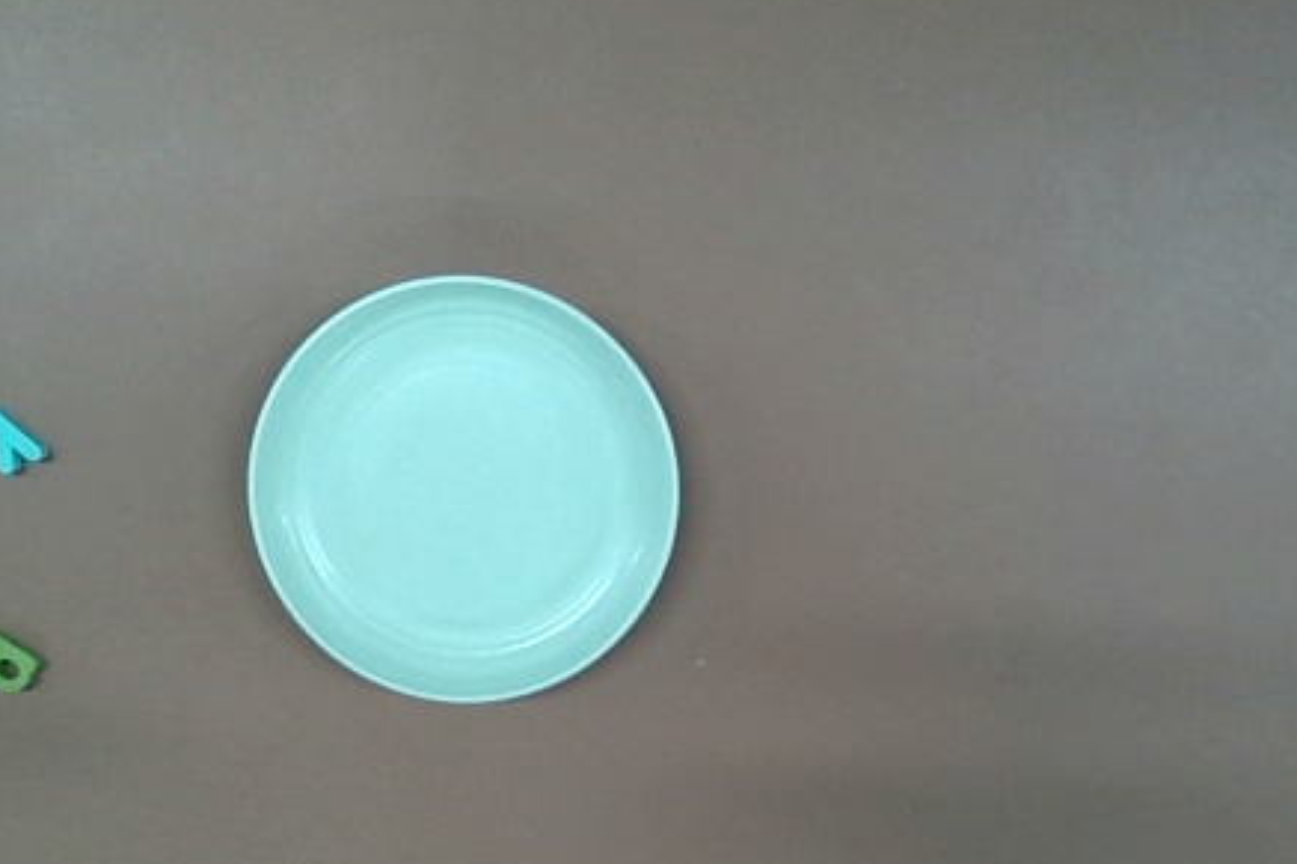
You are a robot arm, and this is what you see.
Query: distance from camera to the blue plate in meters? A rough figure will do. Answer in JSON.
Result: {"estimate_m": 0.55}
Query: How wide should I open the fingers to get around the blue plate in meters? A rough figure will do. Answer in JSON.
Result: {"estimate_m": 0.20}
